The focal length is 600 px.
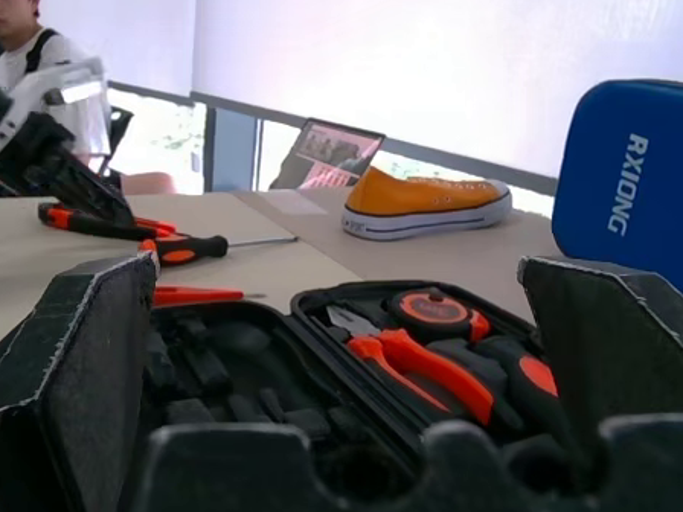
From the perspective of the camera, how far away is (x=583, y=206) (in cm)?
61.7

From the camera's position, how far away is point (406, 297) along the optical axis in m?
0.414

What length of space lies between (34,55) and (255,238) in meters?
1.079

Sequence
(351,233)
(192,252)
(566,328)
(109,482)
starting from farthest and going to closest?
(351,233)
(192,252)
(566,328)
(109,482)

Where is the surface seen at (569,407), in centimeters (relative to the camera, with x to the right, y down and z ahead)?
(3.4, 2.2, 9.1)

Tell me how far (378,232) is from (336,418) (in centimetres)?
38.2

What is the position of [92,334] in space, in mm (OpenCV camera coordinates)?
(-29, 9, 68)

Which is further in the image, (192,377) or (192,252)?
(192,252)

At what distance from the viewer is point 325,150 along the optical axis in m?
1.197

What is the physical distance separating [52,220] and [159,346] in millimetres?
299

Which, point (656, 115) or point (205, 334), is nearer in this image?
point (205, 334)

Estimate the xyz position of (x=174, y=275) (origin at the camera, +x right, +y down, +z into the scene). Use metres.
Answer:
(-0.135, 0.015, 0.485)

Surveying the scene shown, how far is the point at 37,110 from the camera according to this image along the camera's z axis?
436mm

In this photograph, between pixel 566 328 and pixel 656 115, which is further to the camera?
pixel 656 115

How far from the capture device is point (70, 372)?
62 mm

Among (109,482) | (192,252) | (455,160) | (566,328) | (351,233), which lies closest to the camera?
(109,482)

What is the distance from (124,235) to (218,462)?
0.537m

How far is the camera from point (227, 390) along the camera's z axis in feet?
0.996

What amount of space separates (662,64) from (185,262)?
72.3cm

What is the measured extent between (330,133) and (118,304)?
3.717 ft

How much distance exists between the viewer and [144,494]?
0.046 metres

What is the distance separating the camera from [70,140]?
443 mm

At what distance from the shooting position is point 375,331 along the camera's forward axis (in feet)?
1.196
